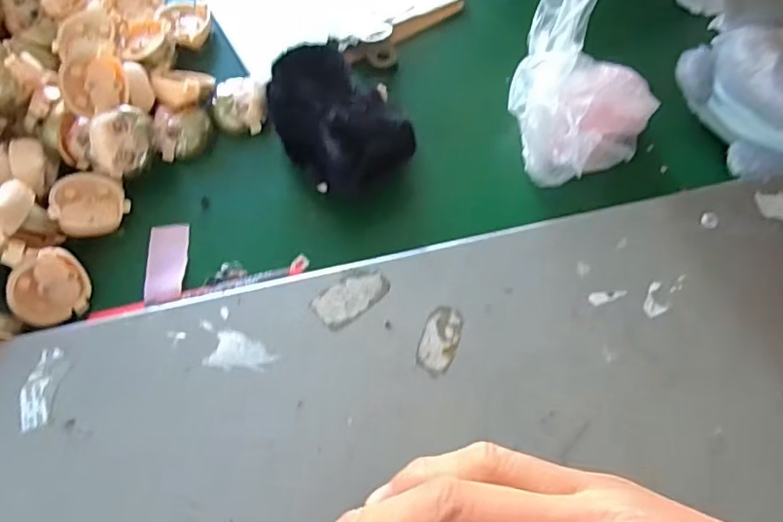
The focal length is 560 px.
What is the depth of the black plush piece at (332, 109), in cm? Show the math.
Edge pixels: (276, 58), (384, 178)
Physical size ≈ 12.3 cm
Size in the image = √((384 - 276)² + (178 - 58)²) = 161 px
Distance from the camera = focal length · physical size / size in the image = 560 · 12.3 / 161 = 42.8 cm
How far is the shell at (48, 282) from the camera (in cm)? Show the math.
Edge pixels: (5, 287), (92, 287)
Physical size ≈ 5.8 cm
Size in the image = 92 - 5 = 87 px
Distance from the camera = focal length · physical size / size in the image = 560 · 5.8 / 87 = 37.3 cm
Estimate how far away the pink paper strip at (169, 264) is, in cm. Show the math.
Edge pixels: (171, 224), (162, 302)
Physical size ≈ 5.6 cm
Size in the image = √((171 - 162)² + (302 - 224)²) = 79 px
Distance from the camera = focal length · physical size / size in the image = 560 · 5.6 / 79 = 39.7 cm
